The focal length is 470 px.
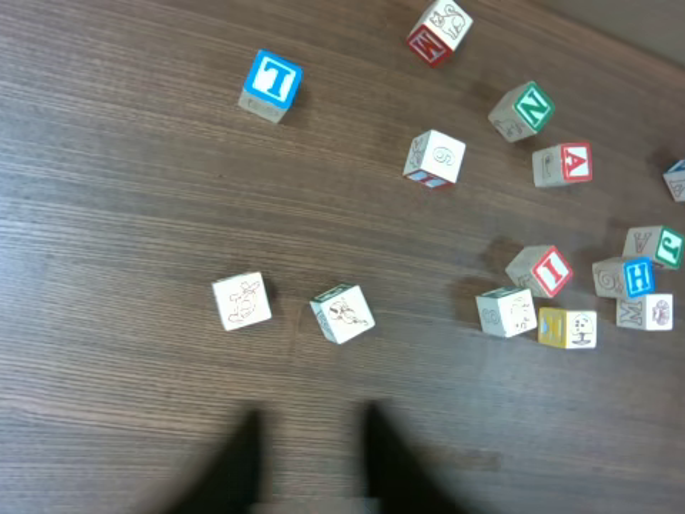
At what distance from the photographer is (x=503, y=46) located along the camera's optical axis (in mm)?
388

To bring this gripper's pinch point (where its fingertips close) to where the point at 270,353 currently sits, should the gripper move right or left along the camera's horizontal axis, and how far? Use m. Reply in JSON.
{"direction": "left", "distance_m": 0.045}

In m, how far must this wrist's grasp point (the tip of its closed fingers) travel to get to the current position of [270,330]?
0.229

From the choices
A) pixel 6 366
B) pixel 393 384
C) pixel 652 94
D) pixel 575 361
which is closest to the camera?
pixel 6 366

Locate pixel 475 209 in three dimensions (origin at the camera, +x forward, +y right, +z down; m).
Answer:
(0.374, 0.105, -0.038)

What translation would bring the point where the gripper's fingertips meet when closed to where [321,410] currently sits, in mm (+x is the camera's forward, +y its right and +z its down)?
(234, -10, 75)

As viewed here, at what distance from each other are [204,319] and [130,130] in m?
0.131

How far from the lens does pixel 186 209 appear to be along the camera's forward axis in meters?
0.302

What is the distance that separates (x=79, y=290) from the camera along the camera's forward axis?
0.919 feet

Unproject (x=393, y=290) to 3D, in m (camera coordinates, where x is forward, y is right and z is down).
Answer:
(0.349, 0.037, 0.025)

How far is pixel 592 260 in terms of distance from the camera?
41.2cm

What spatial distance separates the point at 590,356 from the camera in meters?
0.409

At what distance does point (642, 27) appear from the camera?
1.376ft

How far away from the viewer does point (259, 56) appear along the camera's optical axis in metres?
0.290

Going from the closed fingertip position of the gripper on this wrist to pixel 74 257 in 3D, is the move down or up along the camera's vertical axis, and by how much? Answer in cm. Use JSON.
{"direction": "up", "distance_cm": 3.3}

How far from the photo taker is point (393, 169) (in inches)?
13.84

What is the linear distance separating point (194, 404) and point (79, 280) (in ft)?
0.356

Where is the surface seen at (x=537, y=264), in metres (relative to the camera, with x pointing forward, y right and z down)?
(0.356, 0.146, 0.006)

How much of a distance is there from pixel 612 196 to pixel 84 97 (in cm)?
42.9

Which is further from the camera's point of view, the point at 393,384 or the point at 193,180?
the point at 393,384

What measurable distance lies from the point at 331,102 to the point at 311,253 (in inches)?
4.37

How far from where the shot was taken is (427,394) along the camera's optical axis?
357 mm

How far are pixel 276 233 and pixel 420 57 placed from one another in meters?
0.178

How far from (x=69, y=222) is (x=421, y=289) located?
0.811 feet

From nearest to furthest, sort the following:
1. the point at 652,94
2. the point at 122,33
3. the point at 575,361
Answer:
the point at 122,33 < the point at 575,361 < the point at 652,94

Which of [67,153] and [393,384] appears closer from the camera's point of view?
[67,153]

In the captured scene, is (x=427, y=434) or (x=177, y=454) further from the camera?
(x=427, y=434)
